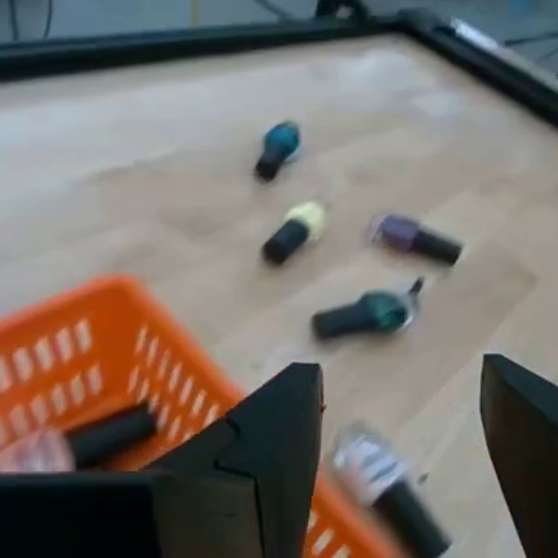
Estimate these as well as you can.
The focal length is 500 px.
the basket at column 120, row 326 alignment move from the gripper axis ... Left by 4 in, down by 1 in
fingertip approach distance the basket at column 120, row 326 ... 3 in
